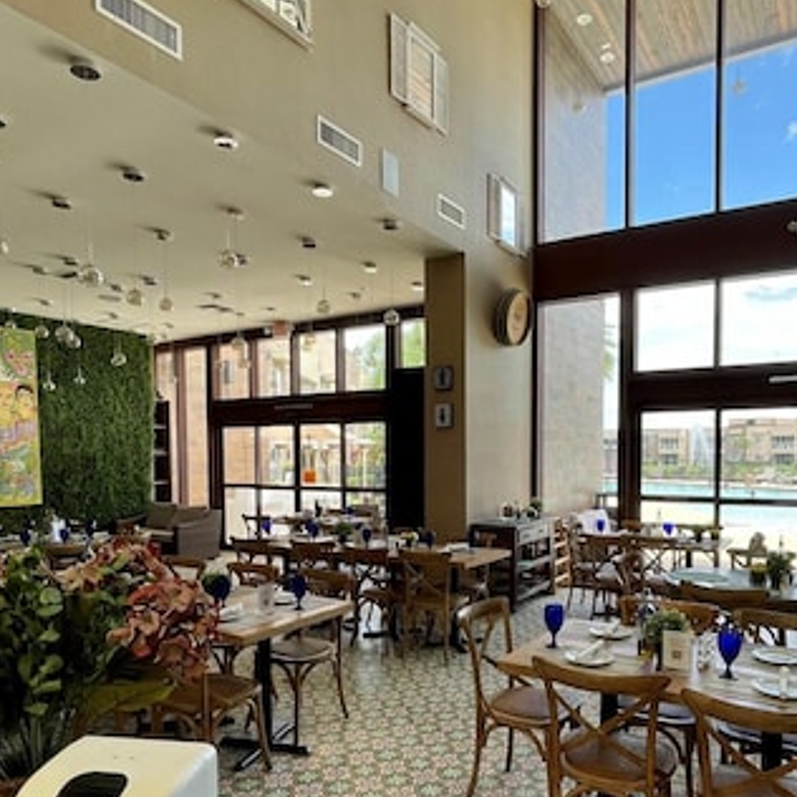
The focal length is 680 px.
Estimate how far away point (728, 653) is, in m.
2.69
